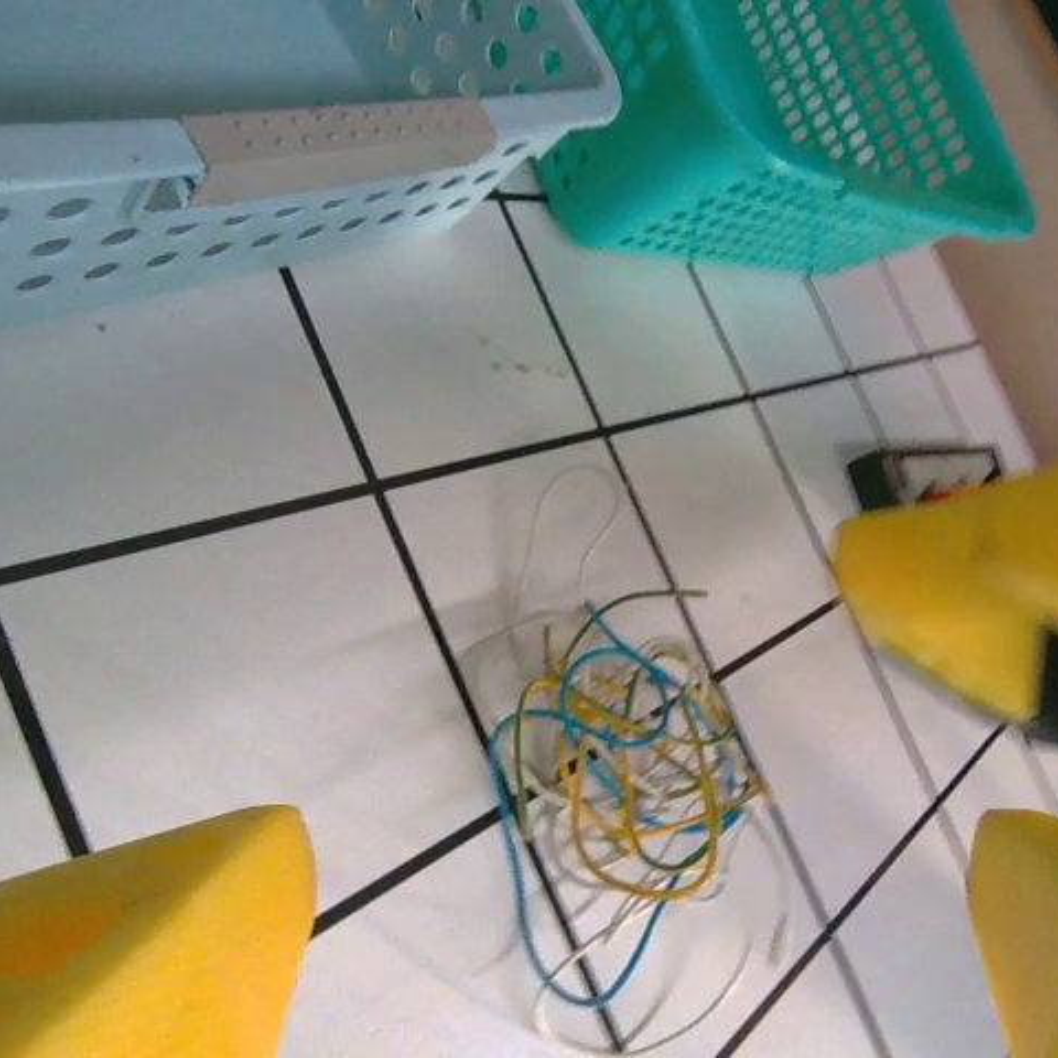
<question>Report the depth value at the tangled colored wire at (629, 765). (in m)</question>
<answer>0.274 metres</answer>
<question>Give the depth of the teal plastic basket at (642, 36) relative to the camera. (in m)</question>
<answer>0.273 metres</answer>
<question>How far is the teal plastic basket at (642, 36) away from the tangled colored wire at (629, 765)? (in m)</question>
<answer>0.230 metres</answer>
